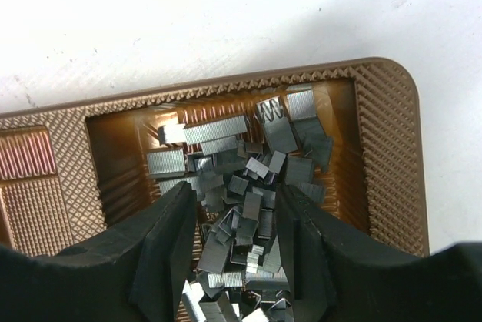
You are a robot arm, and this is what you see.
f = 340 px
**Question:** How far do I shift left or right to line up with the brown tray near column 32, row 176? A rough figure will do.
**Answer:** 0.11 meters to the left

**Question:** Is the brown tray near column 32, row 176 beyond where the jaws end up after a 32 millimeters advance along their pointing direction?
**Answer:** nope

